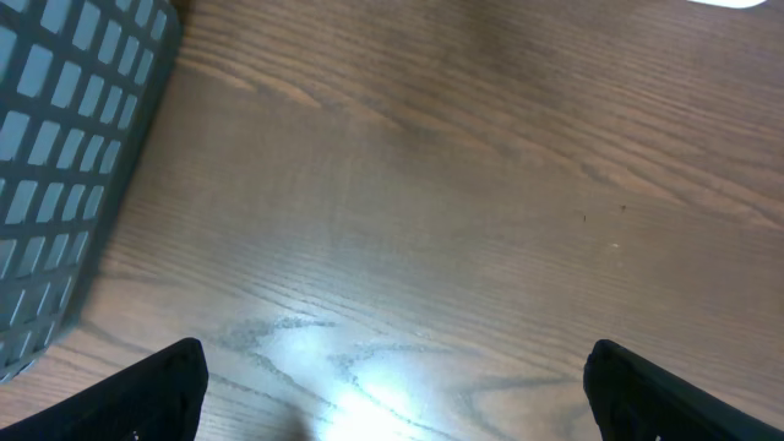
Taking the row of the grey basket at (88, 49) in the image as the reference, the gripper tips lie below it.
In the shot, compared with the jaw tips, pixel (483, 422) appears lower.
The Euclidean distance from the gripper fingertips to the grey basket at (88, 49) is 27 centimetres.
